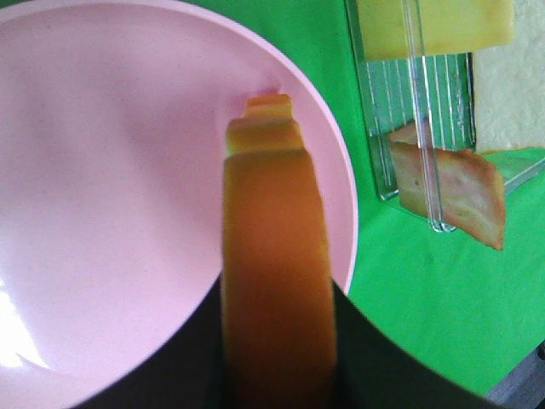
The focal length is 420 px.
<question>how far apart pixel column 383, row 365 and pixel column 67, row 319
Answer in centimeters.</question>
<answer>roughly 14.7 cm</answer>
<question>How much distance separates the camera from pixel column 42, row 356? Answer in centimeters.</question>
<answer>roughly 17.1 cm</answer>
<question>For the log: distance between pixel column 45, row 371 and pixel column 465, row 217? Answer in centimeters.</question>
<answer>roughly 19.9 cm</answer>
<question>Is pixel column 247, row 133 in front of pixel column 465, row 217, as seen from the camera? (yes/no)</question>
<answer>yes</answer>
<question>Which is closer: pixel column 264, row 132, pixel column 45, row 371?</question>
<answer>pixel column 264, row 132</answer>
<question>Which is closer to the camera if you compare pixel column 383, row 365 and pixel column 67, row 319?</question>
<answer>pixel column 383, row 365</answer>
